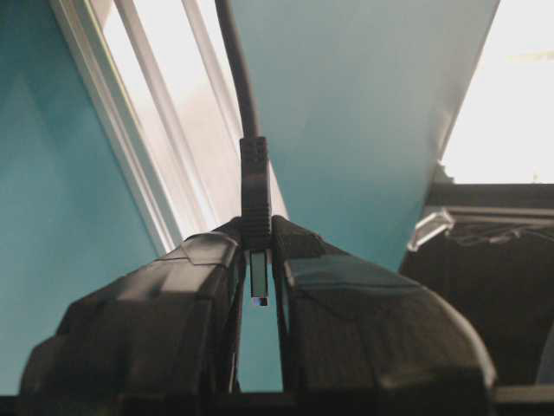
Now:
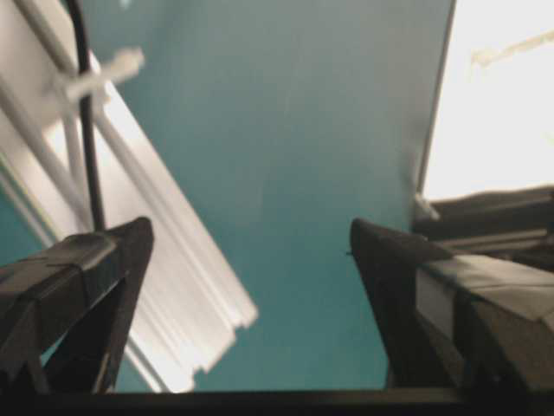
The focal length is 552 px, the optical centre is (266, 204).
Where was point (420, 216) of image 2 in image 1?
[440, 178]
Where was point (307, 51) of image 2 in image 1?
out of view
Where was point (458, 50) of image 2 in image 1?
[499, 31]
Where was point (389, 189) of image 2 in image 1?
[415, 147]
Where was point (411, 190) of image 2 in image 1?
[435, 154]
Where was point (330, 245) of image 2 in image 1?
[355, 187]
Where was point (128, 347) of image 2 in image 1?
[166, 234]
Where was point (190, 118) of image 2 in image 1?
[256, 23]
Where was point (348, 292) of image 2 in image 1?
[362, 237]
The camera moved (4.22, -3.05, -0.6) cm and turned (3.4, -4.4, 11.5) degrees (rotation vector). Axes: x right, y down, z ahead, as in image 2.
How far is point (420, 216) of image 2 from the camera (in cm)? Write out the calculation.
Same point in image 1: (440, 178)
Lens distortion: small
With the camera's turn undone = (440, 178) rotated by (-3.4, 4.4, -11.5) degrees = (481, 171)
Shift in x = 481 − 420 = 61 px
Pixels from centre = 481 − 266 = 215 px
Depth = (focal length × move right − pixels from centre × move ahead) / shift = (552 × 4.22 − 215 × (-0.6)) / 61 = (2329.44 − (-129)) / 61 = 2458.44 / 61 = 40.3 cm
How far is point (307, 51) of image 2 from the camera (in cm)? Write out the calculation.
Same point in image 1: out of view, so can't triangulate
Depth ≈ 36.5 cm
